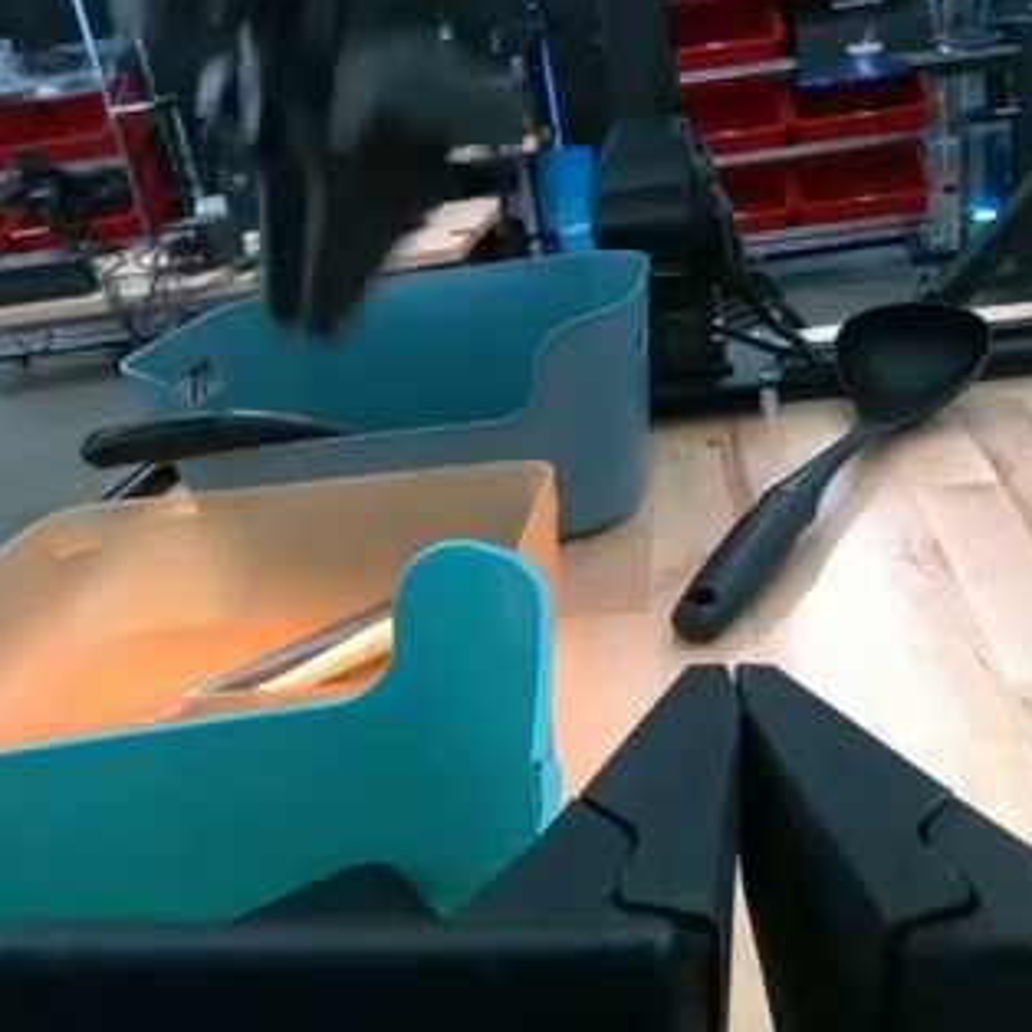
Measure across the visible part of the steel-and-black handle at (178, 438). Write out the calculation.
Real size ~ 10.2 cm
Endpoints: (83, 454), (303, 418)
Size in the image = sqrt((303 - 83)**2 + (454 - 418)**2) = 223 px
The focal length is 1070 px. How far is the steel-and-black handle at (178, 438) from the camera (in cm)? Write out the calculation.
Depth = focal length * real size / size in the image = 1070 * 10.2 / 223 = 48.9 cm
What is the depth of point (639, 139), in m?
0.656
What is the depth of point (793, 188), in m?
3.725
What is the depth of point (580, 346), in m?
0.512
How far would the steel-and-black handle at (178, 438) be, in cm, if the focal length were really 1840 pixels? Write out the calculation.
Depth = focal length * real size / size in the image = 1840 * 10.2 / 223 = 84.2 cm
